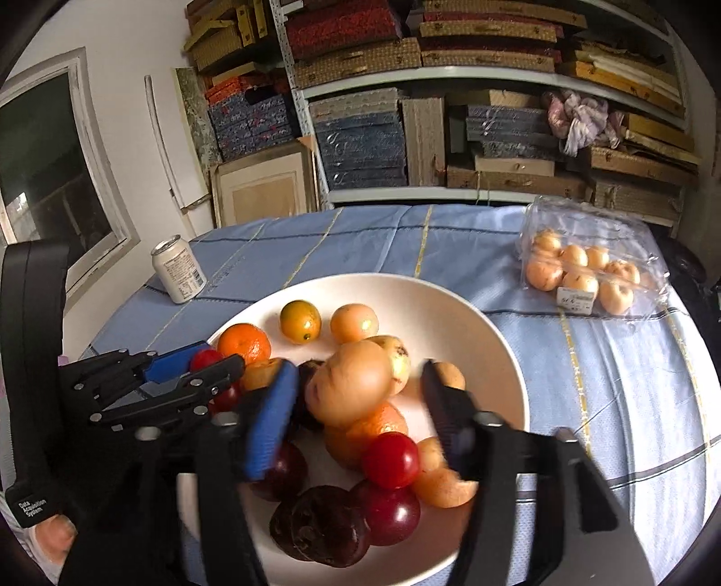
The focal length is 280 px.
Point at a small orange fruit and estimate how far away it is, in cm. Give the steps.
Position in the image: (301, 322)
Opposite edges: (300, 300), (300, 344)
Size in pixels = 344 − 300 = 44 px
True size ≈ 3.7 cm
Depth = focal length × true size / size in pixels = 280 × 3.7 / 44 = 23.5 cm
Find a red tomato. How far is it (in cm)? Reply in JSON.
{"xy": [389, 462], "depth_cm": 10.5}
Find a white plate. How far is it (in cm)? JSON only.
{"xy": [439, 326], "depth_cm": 21.3}
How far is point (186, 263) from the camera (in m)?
0.34
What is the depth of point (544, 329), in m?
0.21
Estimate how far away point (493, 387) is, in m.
0.16
